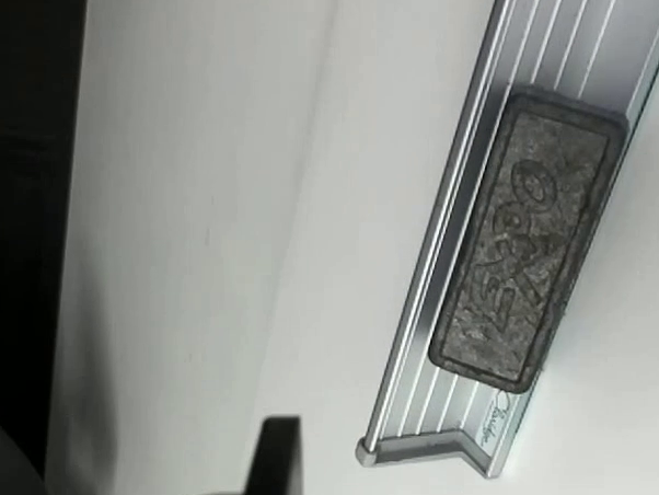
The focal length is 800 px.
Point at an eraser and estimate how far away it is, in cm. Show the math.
Location: (527, 245)
Opposite edges: (477, 380), (573, 100)
Span in the image = √((573 − 477)² + (380 − 100)²) = 296 px
True span ≈ 12.7 cm
Distance = focal length × true span / span in the image = 800 × 12.7 / 296 = 34.3 cm
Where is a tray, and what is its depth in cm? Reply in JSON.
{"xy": [425, 398], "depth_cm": 41.8}
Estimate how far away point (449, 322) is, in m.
0.367
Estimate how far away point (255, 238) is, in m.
0.734
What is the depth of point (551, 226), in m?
0.343
